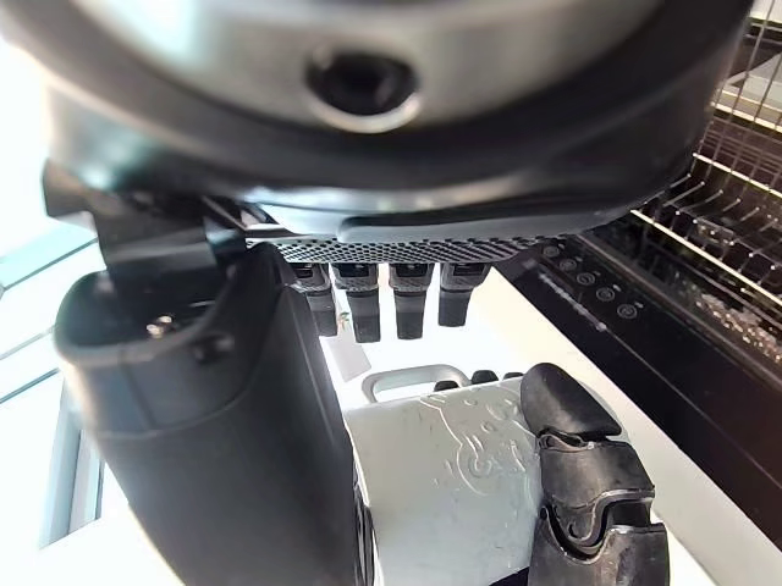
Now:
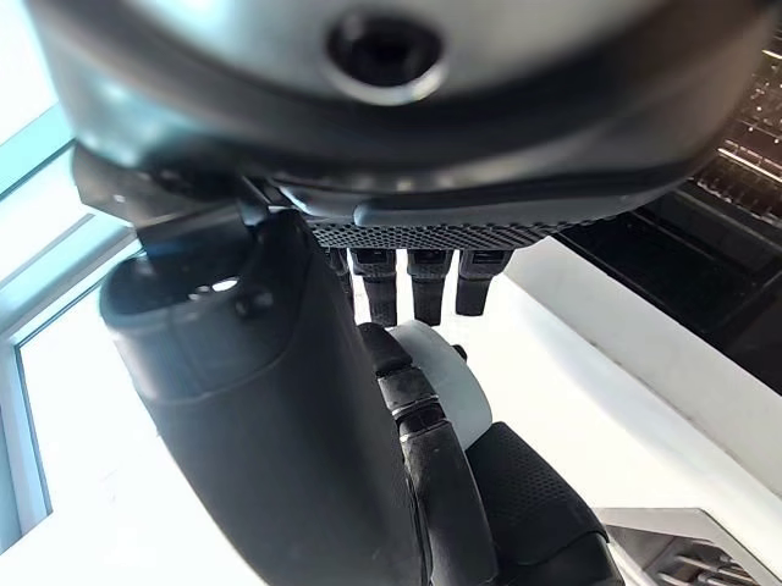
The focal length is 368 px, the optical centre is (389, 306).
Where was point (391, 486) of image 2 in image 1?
on the gripper
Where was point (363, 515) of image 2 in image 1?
on the gripper
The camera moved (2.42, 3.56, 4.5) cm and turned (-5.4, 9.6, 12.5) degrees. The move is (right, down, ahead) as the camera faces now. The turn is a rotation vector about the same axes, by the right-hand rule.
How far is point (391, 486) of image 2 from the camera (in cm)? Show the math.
Same point in image 1: it moves with the camera, so can't triangulate
Estimated depth ~ 7.6 cm
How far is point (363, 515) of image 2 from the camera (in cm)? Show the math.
Same point in image 1: it moves with the camera, so can't triangulate
Estimated depth ~ 7.0 cm
